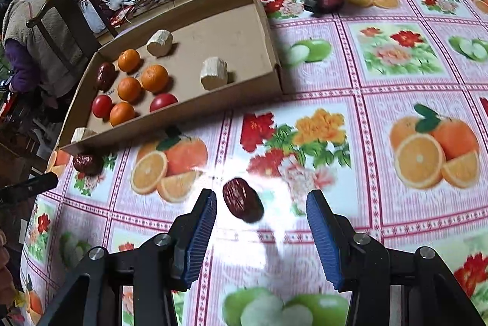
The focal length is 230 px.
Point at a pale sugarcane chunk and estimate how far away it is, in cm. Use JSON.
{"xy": [215, 76], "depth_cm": 21.4}
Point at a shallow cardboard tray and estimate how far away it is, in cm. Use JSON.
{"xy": [225, 23], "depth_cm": 30.0}
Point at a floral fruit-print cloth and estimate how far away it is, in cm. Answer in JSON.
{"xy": [416, 108], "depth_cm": 16.9}
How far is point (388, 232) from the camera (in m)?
0.130
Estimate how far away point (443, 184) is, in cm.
13.2
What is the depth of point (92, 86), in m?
0.310
